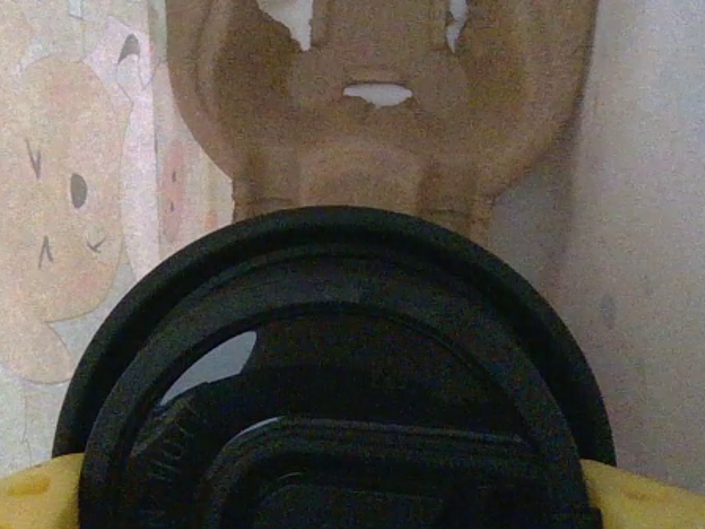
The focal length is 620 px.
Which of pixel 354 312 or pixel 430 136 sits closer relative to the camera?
pixel 354 312

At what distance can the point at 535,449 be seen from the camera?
7.8cm

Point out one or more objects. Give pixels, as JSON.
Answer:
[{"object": "brown cardboard carrier", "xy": [380, 52]}]

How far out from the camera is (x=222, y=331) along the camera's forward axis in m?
0.078

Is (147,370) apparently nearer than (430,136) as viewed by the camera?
Yes

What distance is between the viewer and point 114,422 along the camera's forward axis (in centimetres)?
7.7

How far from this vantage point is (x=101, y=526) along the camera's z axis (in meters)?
0.077

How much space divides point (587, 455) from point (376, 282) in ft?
0.148

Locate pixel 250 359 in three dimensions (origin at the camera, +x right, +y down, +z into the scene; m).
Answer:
(-0.013, 0.012, 0.079)

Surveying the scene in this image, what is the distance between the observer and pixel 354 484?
3.06 inches

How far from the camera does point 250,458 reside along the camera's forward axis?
0.247 feet

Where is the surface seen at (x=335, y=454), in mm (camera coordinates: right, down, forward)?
(-2, 23, 76)

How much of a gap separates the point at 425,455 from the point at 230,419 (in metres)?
0.025

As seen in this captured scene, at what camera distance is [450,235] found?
0.090 metres

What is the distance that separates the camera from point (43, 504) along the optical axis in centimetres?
7.4

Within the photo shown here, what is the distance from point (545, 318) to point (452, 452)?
2.7cm
